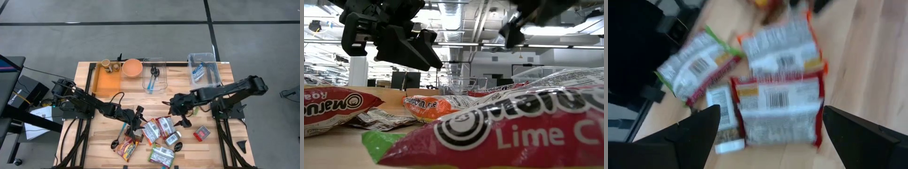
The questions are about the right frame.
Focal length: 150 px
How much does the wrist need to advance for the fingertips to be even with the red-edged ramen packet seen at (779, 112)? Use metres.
0.076 m
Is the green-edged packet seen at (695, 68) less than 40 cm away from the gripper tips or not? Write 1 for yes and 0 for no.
1
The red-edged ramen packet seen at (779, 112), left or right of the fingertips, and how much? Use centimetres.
right 1.7 cm
